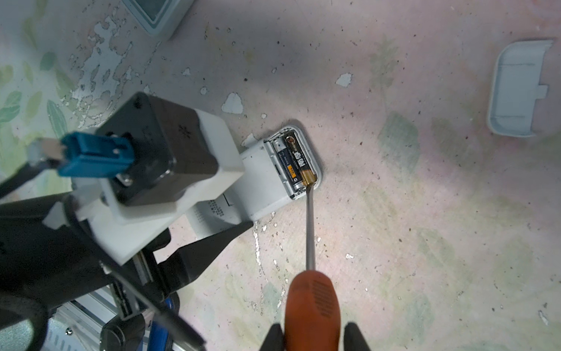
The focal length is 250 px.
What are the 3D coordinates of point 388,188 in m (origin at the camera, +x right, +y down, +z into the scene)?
(0.088, 0.011, 0.195)

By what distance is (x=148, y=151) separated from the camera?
97mm

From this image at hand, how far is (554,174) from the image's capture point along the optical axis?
155mm

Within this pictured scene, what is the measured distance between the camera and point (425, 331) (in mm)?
194

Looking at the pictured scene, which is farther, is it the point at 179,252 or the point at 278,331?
the point at 179,252

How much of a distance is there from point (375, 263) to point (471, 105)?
0.444ft

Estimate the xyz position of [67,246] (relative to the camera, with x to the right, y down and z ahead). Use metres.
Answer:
(-0.106, 0.034, 0.140)

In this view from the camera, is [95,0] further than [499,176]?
Yes

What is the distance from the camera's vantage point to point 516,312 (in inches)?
6.63

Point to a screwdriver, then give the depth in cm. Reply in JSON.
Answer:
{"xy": [312, 303], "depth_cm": 8.4}

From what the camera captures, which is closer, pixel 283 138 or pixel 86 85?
pixel 283 138

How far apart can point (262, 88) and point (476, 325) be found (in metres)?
0.26

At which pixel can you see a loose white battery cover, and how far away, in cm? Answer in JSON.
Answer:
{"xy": [517, 86], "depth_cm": 15.8}

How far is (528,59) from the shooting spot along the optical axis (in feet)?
0.51

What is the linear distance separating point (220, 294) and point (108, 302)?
0.525 ft

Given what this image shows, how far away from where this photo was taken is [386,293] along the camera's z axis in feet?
0.67

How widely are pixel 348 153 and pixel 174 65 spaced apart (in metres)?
0.18

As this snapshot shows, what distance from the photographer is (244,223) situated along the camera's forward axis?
0.705 ft

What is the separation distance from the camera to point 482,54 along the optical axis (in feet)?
0.54
